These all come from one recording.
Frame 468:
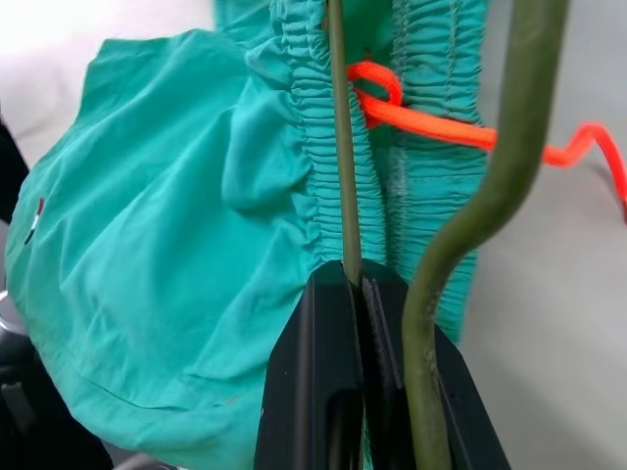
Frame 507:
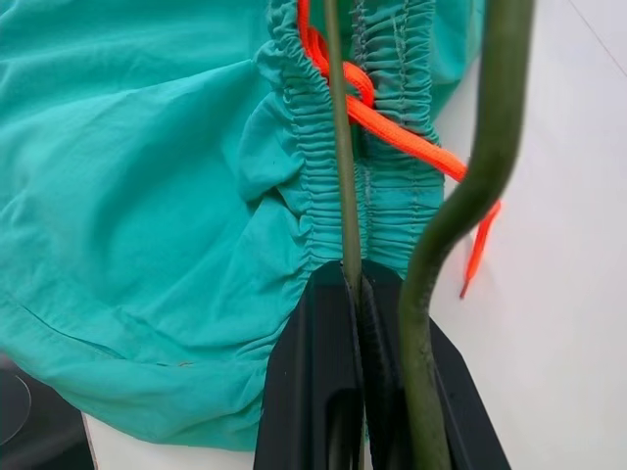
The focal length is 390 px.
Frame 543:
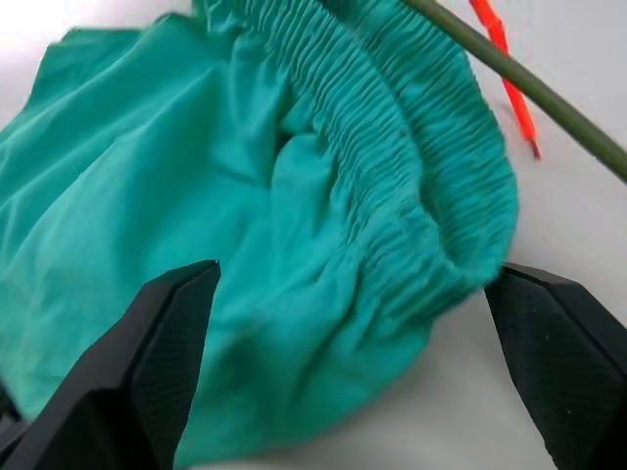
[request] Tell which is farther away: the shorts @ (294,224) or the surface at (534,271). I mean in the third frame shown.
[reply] The shorts @ (294,224).
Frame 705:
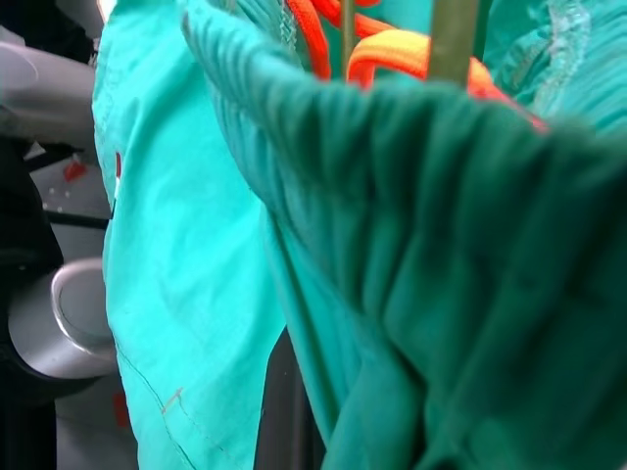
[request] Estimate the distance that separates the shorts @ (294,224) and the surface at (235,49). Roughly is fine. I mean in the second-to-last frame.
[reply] 7 centimeters.
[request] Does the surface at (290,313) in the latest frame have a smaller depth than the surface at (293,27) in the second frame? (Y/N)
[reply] Y.
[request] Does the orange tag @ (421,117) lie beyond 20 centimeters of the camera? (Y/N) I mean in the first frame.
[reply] N.
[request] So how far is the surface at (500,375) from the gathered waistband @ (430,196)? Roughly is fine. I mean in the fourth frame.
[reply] 3 centimeters.
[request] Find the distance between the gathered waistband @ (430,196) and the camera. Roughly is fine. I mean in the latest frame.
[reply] 7 centimeters.
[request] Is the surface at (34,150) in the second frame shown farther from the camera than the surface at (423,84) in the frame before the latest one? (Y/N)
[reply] Y.
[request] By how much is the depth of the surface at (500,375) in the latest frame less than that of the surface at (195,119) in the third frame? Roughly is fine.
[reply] 8 centimeters.
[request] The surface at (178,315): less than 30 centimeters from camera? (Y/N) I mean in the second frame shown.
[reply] Y.
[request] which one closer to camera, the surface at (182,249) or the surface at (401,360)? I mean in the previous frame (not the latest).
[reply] The surface at (401,360).
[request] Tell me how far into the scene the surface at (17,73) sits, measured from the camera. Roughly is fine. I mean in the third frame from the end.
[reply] 14 centimeters.
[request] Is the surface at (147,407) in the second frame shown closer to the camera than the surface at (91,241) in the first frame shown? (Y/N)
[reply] Y.
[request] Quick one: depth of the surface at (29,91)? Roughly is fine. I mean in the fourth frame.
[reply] 32 centimeters.
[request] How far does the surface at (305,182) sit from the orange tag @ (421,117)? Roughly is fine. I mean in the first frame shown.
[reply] 4 centimeters.
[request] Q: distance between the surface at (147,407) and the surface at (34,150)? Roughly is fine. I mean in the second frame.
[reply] 10 centimeters.
